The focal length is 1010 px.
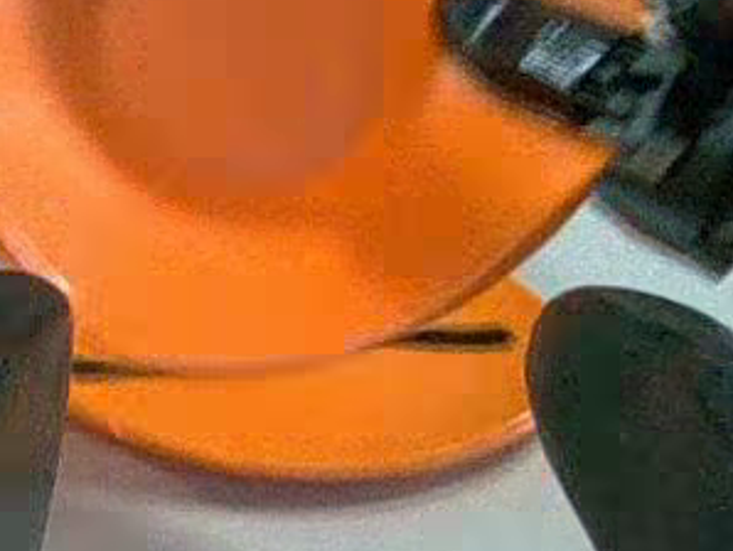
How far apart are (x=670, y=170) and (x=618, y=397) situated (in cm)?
16.4

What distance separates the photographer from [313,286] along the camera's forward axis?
26.5 centimetres

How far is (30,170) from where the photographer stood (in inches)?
10.06

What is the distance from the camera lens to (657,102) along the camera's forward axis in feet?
0.787

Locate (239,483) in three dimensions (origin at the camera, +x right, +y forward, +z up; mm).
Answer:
(-38, 301, -62)

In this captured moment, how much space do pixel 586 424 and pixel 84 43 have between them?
224 mm

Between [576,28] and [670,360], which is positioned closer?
[670,360]

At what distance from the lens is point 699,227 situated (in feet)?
0.810

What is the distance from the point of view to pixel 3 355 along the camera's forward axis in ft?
0.250

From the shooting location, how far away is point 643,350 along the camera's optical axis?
0.087 meters

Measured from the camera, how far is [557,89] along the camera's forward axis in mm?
250

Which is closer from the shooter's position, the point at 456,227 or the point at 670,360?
the point at 670,360

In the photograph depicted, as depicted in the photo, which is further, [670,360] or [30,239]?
[30,239]

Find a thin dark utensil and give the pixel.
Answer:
[456,338]

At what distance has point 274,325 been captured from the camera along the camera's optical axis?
0.837 feet

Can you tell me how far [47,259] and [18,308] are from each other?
15.9cm

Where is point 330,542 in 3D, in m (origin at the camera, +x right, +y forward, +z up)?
(-0.011, 0.289, -0.076)

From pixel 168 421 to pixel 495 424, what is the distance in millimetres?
105
